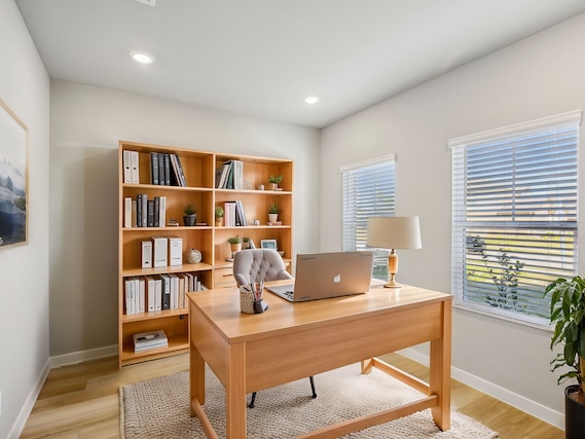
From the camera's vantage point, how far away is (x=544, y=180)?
6.79ft

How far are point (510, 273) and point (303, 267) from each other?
62.2 inches

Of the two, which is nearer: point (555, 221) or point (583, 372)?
point (583, 372)

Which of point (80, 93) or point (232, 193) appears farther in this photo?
point (232, 193)

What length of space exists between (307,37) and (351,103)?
131cm

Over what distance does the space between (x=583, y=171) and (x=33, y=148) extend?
11.7 ft

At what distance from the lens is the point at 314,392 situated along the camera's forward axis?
2.29 m

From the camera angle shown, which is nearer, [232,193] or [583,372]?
[583,372]

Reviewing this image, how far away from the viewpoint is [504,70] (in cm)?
226

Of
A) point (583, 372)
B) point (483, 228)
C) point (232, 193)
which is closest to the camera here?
point (583, 372)

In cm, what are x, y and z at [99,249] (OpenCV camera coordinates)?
(-179, 28, 310)

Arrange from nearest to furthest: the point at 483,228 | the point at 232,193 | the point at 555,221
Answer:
the point at 555,221, the point at 483,228, the point at 232,193

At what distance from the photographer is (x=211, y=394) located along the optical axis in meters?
2.40

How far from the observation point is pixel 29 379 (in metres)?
2.25

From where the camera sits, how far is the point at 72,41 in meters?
2.31

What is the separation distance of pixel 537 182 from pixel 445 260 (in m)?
0.89

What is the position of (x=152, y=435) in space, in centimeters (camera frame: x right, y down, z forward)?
(-81, 126, 194)

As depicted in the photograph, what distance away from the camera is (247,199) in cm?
383

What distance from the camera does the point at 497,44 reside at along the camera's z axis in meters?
2.22

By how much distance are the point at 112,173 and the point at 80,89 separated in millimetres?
769

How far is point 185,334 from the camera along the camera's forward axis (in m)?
3.39

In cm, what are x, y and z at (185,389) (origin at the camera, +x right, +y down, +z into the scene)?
(-79, 127, 246)

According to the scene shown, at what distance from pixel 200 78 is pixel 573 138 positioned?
9.12 feet
